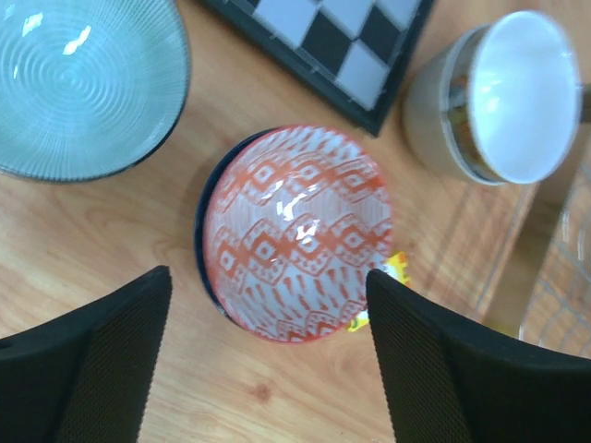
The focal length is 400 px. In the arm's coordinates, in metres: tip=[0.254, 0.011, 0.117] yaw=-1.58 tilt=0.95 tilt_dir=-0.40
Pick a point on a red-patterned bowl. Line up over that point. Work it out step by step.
Red-patterned bowl: at (297, 225)
Spot straight below the gripper: (182, 249)
Offset right in the image: about 0.069 m
Offset up in the image: about 0.017 m
Image right, in the arm's axes = (cos(yaw), sin(yaw)) = (cos(-1.58), sin(-1.58)) = (-0.009, -1.000)
Image up, in the arm's axes = (-sin(yaw), cos(yaw)) = (1.000, -0.009)
Move = offset right * image right + offset up * image up = 0.069 * (-0.009, -1.000) + 0.017 * (1.000, -0.009) = (0.016, -0.069) m
New position = tip + move = (0.254, 0.011) + (0.016, -0.069) = (0.270, -0.058) m
Distance to move = sqrt(0.016^2 + (-0.069)^2) = 0.071 m
Already lined up (within 0.02 m)? 0.071 >= 0.02, so no
